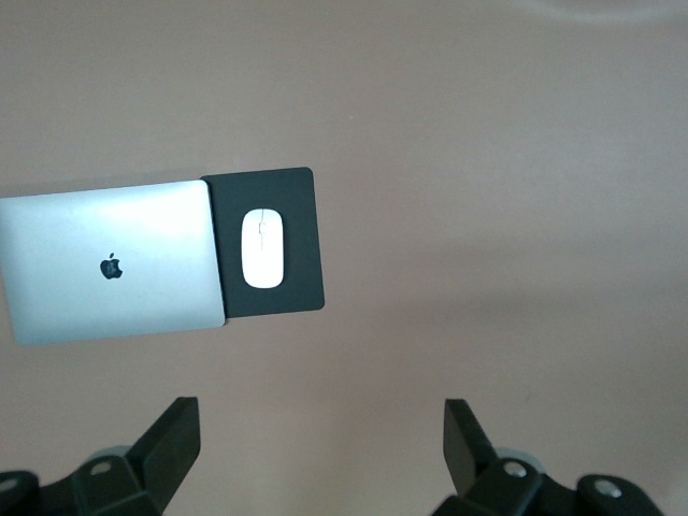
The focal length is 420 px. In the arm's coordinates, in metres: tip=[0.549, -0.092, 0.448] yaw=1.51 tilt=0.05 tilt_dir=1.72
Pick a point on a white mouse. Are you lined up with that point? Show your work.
White mouse: at (261, 228)
Spot straight below the gripper: (327, 281)
Offset right in the image ≈ -0.090 m
Offset up in the image ≈ 0.080 m
Image right, in the arm's axes = (cos(yaw), sin(yaw)) = (cos(1.51), sin(1.51)) = (0.061, 0.998)
Image up, in the arm's axes = (-sin(yaw), cos(yaw)) = (-0.998, 0.061)
Move = offset right · image right + offset up · image up = -0.090 · (0.061, 0.998) + 0.080 · (-0.998, 0.061) = (-0.085, -0.085) m
New position = tip + move = (0.549, -0.092) + (-0.085, -0.085) = (0.464, -0.177) m
Length of the move = √((-0.085)² + (-0.085)²) = 0.120 m
Lined up (within 0.02 m)? 0.120 ≥ 0.02, so no
